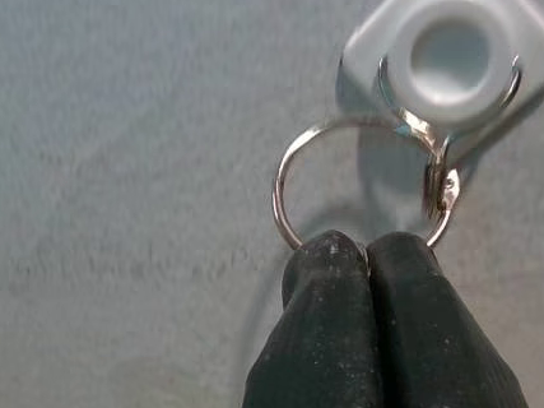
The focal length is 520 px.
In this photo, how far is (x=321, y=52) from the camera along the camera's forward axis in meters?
0.135

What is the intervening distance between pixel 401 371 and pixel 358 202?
8.7 cm

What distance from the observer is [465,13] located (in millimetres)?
117

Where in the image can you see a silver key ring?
(353, 179)

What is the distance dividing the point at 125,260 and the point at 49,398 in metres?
0.086

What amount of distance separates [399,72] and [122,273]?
0.117m

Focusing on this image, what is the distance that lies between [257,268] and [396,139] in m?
0.062

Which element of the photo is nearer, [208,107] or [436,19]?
[436,19]

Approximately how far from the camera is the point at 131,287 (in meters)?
0.187

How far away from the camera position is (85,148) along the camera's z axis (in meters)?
0.171

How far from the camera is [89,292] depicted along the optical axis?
0.194 m

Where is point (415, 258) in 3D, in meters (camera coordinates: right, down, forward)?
(0.025, 0.010, 0.088)

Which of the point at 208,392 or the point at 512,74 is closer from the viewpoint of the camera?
the point at 512,74

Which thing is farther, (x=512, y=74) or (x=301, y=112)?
(x=301, y=112)

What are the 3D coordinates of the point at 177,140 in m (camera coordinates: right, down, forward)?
(-0.028, -0.019, 0.159)

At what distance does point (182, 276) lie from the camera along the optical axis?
0.177 meters

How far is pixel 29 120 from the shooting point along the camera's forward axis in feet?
0.570

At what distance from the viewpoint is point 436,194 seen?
0.136 meters
